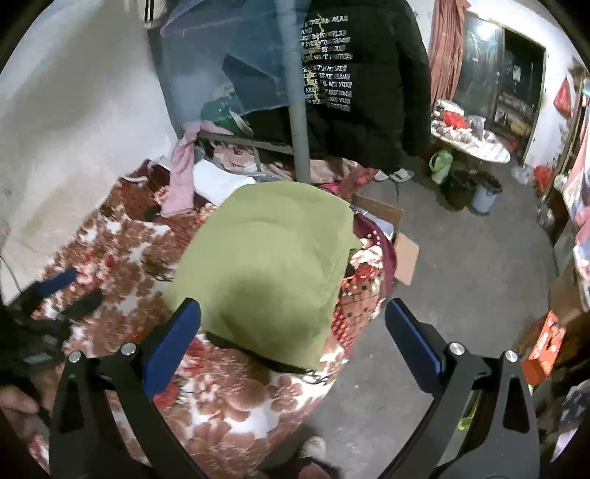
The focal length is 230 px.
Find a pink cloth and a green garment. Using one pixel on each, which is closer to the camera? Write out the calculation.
Pink cloth: at (181, 192), depth ≈ 90.5 cm
Green garment: at (263, 268), depth ≈ 44.1 cm
Depths: 44.1 < 90.5
Closer to the camera: green garment
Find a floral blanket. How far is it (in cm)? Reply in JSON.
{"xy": [230, 409], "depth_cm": 39.9}
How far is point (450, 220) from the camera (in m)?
1.531
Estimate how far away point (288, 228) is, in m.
0.510
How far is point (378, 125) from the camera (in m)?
0.539
